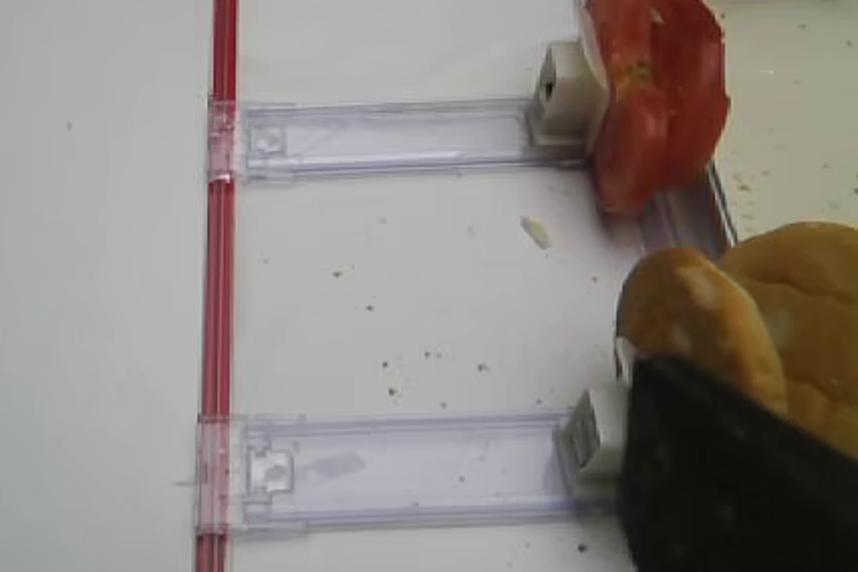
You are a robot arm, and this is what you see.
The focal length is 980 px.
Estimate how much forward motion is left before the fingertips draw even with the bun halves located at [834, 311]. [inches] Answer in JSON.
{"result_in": 5.3}
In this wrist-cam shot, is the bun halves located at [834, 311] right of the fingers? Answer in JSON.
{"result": true}
